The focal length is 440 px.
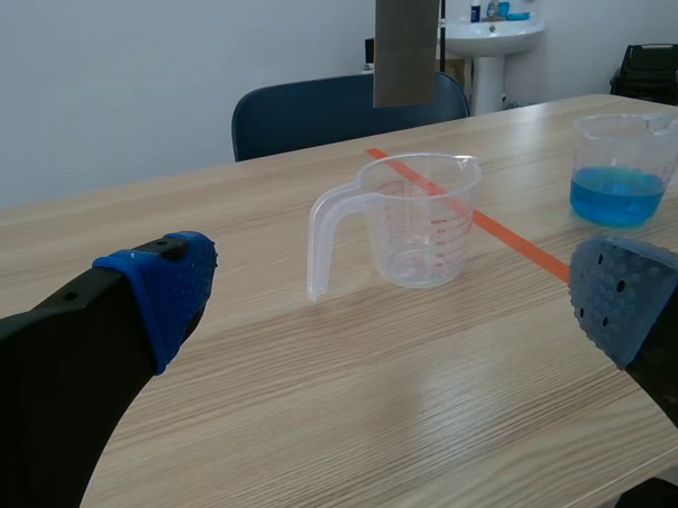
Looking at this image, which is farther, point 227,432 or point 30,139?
point 30,139

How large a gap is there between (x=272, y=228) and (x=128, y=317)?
0.392 meters

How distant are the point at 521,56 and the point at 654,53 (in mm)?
655

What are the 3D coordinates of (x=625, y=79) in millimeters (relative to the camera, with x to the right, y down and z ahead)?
(1505, -920, 2263)

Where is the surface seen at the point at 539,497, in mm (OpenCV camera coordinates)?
(94, 115, 202)

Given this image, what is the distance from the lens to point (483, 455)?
223mm

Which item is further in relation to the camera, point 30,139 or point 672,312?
point 30,139

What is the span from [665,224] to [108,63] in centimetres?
141.2

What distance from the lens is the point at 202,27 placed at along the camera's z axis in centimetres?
140.9

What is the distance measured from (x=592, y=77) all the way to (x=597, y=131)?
100.56 inches

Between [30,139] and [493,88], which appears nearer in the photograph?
[30,139]

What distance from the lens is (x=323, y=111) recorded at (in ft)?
2.699

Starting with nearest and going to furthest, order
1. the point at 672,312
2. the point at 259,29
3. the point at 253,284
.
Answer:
the point at 672,312 < the point at 253,284 < the point at 259,29

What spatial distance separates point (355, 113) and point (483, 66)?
2.008m

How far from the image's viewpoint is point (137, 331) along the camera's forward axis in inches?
3.38

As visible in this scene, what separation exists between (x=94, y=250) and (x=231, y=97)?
1211 mm

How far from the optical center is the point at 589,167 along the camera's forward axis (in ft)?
1.320

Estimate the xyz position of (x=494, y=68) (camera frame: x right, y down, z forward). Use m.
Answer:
(0.888, -1.058, 2.494)

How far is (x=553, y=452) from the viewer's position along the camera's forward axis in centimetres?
22.0

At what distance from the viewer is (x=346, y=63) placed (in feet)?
6.380

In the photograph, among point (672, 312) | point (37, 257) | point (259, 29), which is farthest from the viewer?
point (259, 29)

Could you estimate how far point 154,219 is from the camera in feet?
1.703

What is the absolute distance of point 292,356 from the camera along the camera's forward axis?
0.984 feet
